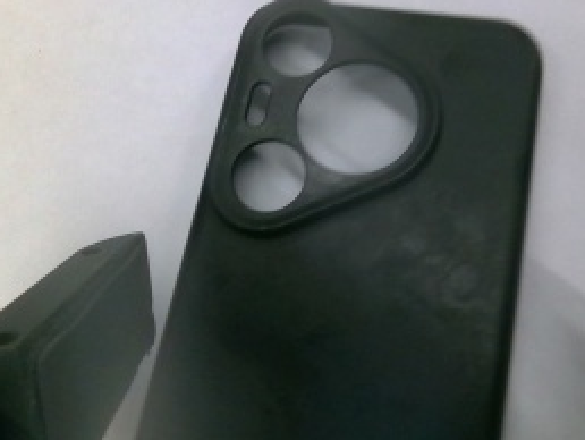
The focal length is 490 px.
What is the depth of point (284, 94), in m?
0.124
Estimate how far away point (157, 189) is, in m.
0.134
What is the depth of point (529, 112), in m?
0.118
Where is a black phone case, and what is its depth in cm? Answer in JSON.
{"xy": [327, 386], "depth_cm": 10.6}
